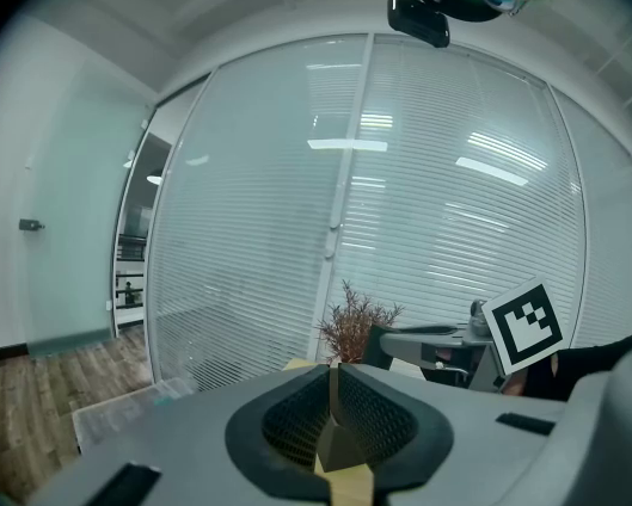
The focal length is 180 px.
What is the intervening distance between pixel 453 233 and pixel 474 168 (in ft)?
0.840

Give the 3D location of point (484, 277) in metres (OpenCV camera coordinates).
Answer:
(0.524, 0.065, 0.422)

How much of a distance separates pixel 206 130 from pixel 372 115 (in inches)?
34.86

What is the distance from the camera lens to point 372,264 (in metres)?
0.540

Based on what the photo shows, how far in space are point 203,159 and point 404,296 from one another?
1112 millimetres

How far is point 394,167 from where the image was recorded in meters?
0.544

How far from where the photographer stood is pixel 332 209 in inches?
23.37

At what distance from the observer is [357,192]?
1.887 ft

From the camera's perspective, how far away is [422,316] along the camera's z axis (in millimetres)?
474

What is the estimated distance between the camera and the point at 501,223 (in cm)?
41.8

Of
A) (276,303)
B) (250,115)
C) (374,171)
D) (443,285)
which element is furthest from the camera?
(250,115)

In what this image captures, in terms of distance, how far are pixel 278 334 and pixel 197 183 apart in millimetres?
829

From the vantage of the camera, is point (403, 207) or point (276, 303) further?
point (276, 303)

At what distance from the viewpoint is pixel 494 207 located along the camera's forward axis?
1.408 feet

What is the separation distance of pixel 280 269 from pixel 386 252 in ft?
1.213

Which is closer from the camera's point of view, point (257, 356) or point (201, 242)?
point (257, 356)

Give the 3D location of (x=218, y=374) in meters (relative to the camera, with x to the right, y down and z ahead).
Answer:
(-0.485, 0.564, 0.707)

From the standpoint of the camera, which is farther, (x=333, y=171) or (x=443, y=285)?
(x=333, y=171)

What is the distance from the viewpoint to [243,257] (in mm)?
699

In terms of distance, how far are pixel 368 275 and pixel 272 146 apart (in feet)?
2.111

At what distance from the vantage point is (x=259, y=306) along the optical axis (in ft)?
2.162

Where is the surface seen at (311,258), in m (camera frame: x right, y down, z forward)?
(-0.017, 0.018, 0.614)

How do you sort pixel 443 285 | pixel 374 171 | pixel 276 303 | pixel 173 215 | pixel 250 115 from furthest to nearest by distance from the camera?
1. pixel 173 215
2. pixel 250 115
3. pixel 276 303
4. pixel 374 171
5. pixel 443 285
